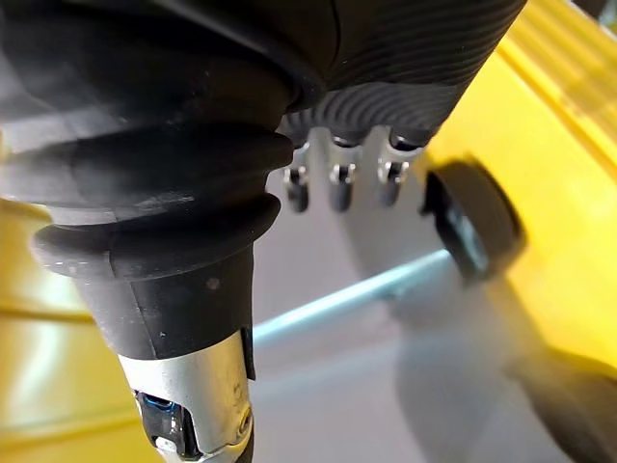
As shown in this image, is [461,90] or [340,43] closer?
[340,43]

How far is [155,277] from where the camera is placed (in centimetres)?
6.1

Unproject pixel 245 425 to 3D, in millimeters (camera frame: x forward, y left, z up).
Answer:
(99, 19, -62)

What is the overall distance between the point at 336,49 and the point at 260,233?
4.6 cm

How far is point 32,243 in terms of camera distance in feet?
0.171

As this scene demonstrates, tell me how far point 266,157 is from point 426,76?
0.187 ft

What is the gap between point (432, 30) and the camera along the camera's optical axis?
0.227ft

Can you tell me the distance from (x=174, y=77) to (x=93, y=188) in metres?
0.022

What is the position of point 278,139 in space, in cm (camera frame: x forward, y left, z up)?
(6.8, 0.5, 2.4)

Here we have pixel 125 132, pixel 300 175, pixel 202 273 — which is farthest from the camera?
pixel 300 175

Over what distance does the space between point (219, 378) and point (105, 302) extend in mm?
37

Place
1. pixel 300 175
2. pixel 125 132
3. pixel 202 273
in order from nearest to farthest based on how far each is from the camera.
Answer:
1. pixel 125 132
2. pixel 202 273
3. pixel 300 175

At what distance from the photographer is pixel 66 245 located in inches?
2.00

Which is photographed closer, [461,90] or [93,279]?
[93,279]

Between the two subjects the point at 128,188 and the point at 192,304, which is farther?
the point at 192,304

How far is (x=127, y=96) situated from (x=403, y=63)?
0.069 metres

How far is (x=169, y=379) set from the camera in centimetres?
7.9

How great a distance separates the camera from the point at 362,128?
10.8cm

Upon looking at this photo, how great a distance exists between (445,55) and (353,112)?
0.030 meters

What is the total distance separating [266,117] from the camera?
64 millimetres

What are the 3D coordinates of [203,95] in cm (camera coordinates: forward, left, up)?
(5.1, 1.7, 2.6)

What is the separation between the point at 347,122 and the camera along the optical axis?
102 millimetres

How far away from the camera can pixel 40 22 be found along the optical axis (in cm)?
4.0
